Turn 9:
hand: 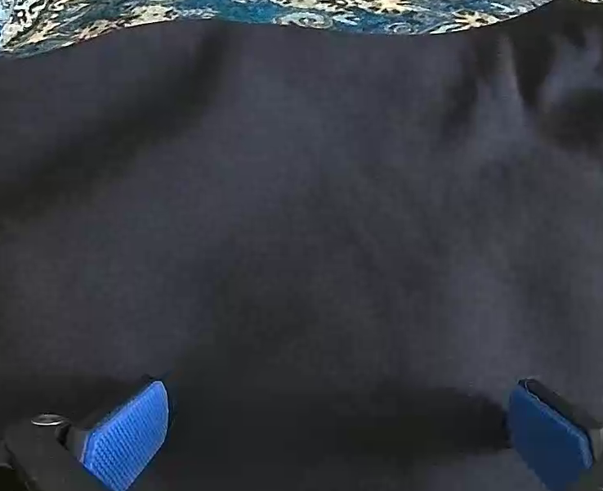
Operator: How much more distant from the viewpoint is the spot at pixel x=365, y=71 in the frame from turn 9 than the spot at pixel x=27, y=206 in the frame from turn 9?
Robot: Around 3.2 centimeters.
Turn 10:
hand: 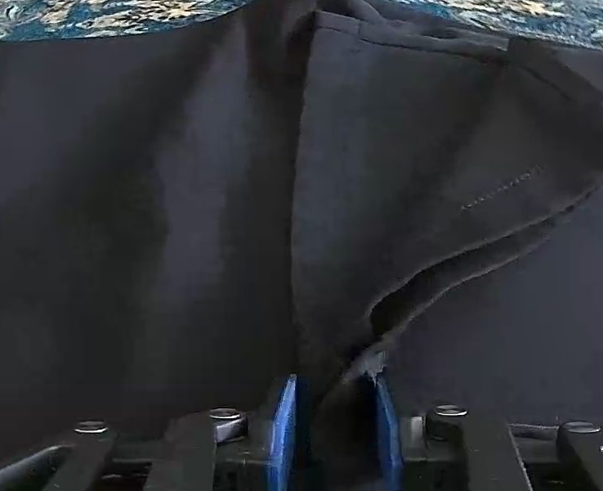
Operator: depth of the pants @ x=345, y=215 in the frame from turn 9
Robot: Around 19.0 centimeters.
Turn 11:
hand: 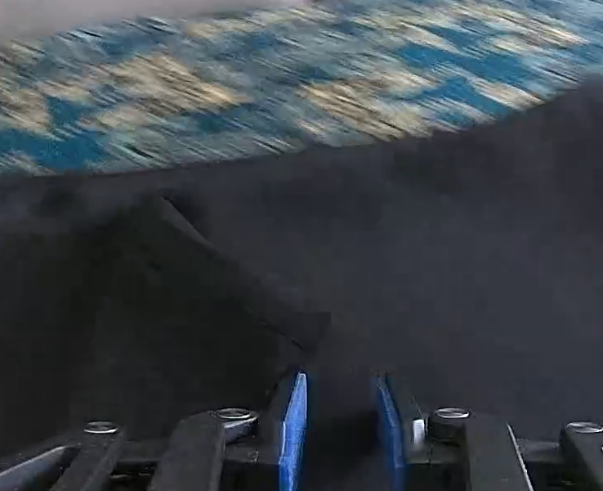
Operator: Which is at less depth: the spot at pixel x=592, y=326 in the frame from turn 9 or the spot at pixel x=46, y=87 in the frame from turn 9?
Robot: The spot at pixel x=592, y=326 in the frame from turn 9.
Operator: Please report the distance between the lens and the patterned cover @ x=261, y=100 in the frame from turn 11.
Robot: Around 30.5 centimeters.
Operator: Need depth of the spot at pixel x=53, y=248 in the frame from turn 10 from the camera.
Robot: Around 19.8 centimeters.
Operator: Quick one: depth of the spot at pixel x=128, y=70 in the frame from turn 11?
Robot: Around 35.8 centimeters.
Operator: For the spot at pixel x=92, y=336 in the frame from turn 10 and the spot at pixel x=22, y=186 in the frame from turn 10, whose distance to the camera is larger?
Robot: The spot at pixel x=22, y=186 in the frame from turn 10.
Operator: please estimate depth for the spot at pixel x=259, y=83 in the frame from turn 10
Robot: Around 24.5 centimeters.
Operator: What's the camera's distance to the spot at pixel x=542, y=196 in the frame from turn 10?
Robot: Around 19.6 centimeters.
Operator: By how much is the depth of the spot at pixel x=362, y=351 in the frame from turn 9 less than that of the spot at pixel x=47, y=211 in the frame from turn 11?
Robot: 4.5 centimeters.
